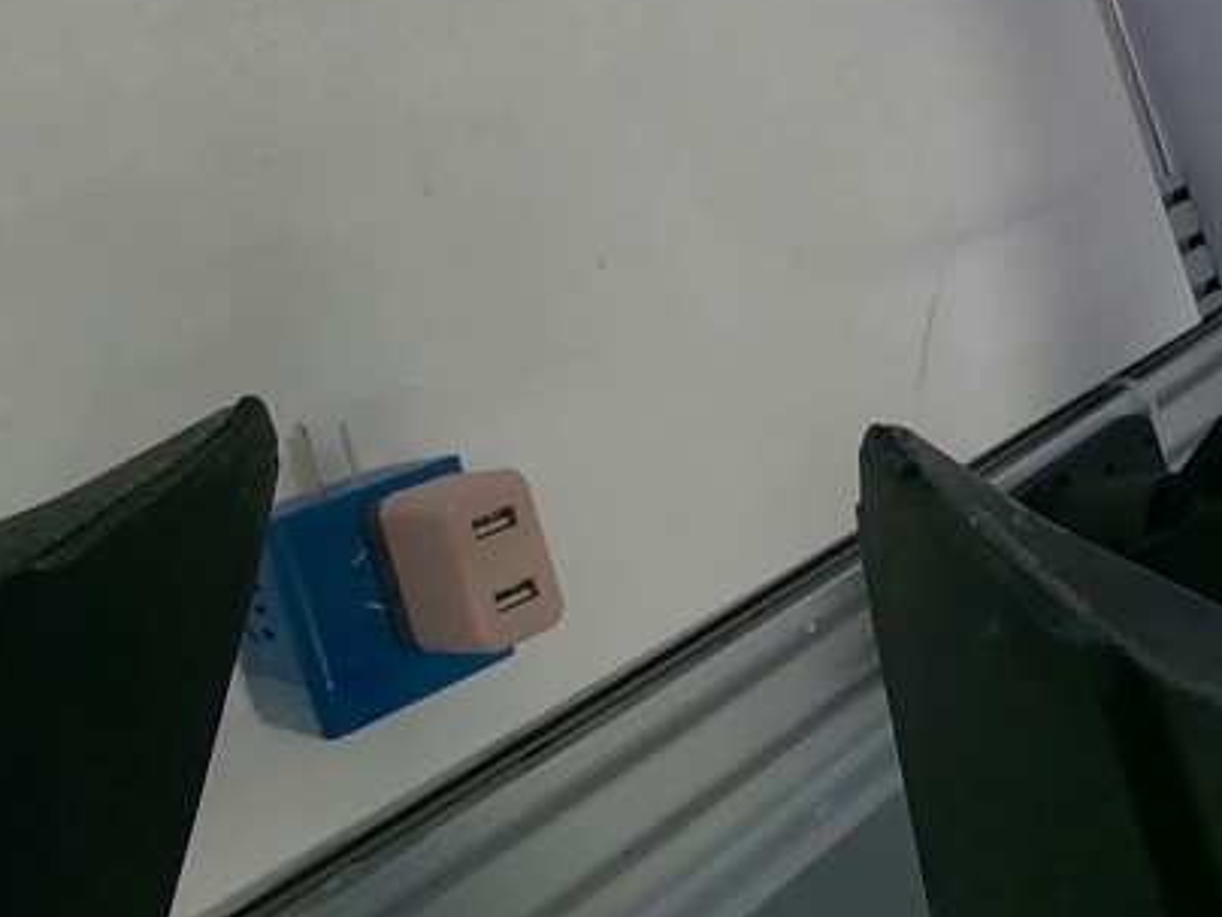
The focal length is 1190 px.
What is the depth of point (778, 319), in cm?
49.4
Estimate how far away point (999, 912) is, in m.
0.095
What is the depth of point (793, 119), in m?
0.521
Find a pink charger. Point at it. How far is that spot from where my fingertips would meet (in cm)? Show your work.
Where the fingertips would meet: pixel (565, 442), depth ≈ 14.9 cm
Pink charger: pixel (461, 561), depth ≈ 27.9 cm
Ahead = object depth − fingertip depth = 27.9 − 14.9 = 13.0 cm
Right of the fingertips ≈ -3.0 cm
Down from the fingertips ≈ 4.3 cm
Total distance = √(ahead² + right² + down²) = √(13.0² + (-3.0)² + 4.3²) = 14.0 cm
